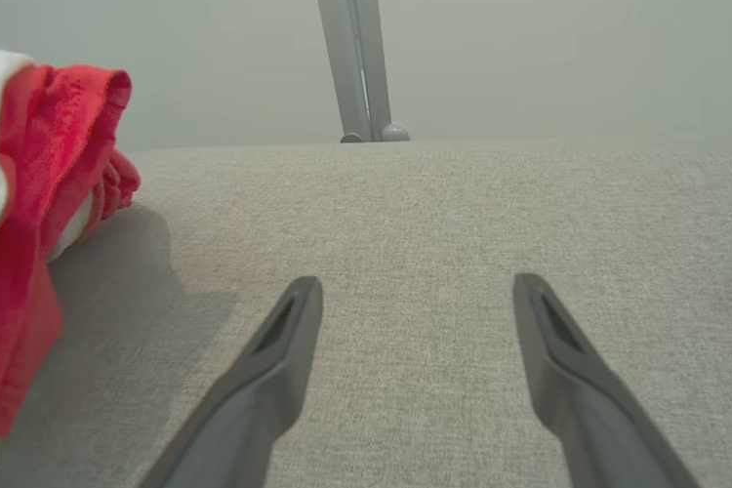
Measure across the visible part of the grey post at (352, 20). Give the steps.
Actual size: about 7.0 cm
Edges: (322, 26), (380, 16)
Size in pixels = sqrt((380 - 322)^2 + (26 - 16)^2) = 59 px
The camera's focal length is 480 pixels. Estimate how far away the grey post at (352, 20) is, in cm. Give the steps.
Depth = focal length * actual size / size in pixels = 480 * 7.0 / 59 = 56.9 cm
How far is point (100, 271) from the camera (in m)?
0.26
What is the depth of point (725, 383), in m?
0.17
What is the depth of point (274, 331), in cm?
9.3
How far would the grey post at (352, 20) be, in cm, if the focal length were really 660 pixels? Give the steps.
Depth = focal length * actual size / size in pixels = 660 * 7.0 / 59 = 78.3 cm
